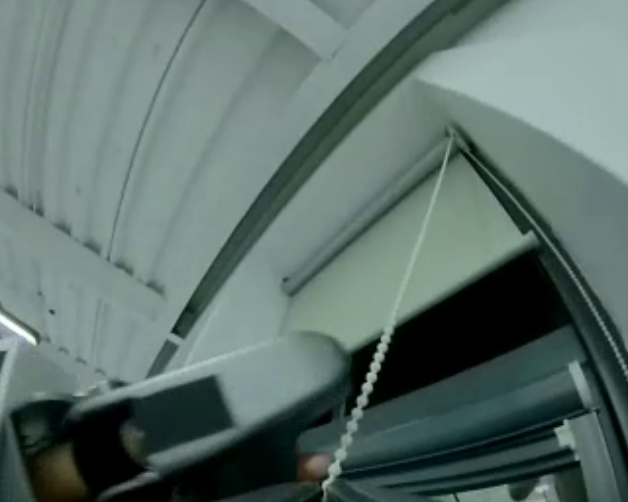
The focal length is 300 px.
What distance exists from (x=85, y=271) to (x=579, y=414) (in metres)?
2.182

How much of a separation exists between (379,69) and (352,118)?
0.193 m

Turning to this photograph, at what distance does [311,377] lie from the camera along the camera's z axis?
10.7cm

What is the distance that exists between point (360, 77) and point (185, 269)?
3.545 feet

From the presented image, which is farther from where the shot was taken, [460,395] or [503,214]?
[503,214]

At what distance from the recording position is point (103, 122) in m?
1.236

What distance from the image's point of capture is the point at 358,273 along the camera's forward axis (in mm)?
772

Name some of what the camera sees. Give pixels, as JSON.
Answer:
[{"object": "bead chain", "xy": [367, 373]}]

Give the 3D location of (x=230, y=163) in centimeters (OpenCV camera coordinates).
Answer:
(-34.8, -37.7, 127.8)

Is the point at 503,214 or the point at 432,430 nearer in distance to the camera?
the point at 432,430

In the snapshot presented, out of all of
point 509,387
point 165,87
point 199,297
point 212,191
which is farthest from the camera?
point 199,297

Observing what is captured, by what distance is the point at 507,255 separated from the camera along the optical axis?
40.0 cm

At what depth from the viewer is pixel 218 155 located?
126.5 centimetres

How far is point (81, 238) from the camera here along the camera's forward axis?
1.648m

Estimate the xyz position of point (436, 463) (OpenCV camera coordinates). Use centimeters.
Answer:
(16.2, 26.7, 29.8)

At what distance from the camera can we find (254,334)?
35.51 inches

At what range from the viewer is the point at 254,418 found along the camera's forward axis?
3.72 inches

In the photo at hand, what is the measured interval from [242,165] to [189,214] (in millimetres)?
395
